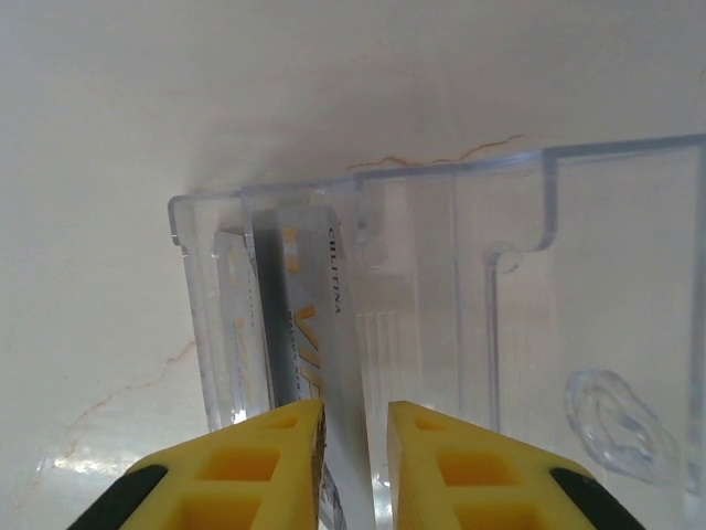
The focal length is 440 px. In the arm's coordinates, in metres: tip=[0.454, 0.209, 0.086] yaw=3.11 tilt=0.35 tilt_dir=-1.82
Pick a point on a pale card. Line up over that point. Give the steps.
Pale card: pixel (318, 315)
Spot straight below the gripper: (355, 408)
Error right in the picture ~ -0.008 m
Error up in the picture ~ 0.021 m
Picture right, in the arm's axes = (cos(yaw), sin(yaw)) = (cos(3.11), sin(3.11)) = (-1.000, 0.032)
Picture up, in the arm's axes = (-sin(yaw), cos(yaw)) = (-0.032, -1.000)
Move = error right * picture right + error up * picture up = -0.008 * (-1.000, 0.032) + 0.021 * (-0.032, -1.000) = (0.007, -0.021) m
Goal = tip + move = (0.454, 0.209) + (0.007, -0.021) = (0.461, 0.188) m
Distance to move = sqrt(0.007**2 + (-0.021)**2) = 0.022 m
Lined up before moving (within 0.02 m)? 0.022 >= 0.02, so no
